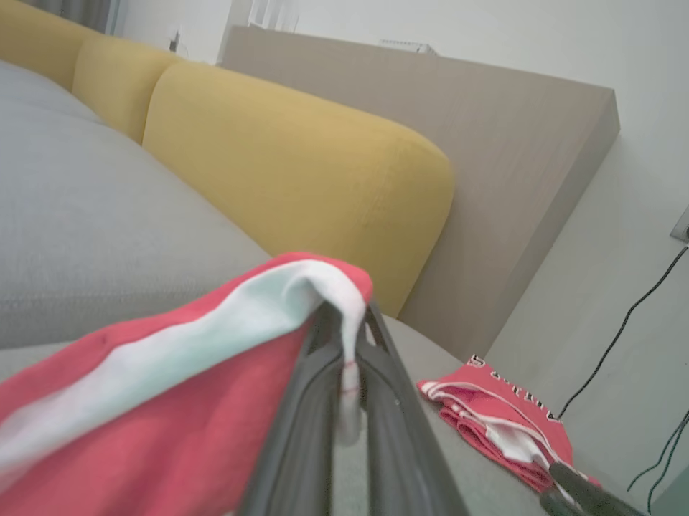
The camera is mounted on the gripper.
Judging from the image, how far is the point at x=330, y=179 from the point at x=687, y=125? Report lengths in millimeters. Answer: Roughly 833 mm.
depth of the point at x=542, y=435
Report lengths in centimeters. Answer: Roughly 34.2 cm.
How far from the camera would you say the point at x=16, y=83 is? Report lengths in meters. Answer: Roughly 1.249 m.
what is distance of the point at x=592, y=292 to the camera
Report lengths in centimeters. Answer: Roughly 87.7 cm.
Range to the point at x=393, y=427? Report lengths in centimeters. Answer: Roughly 6.1 cm.
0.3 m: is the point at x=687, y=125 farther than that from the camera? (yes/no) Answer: Yes.
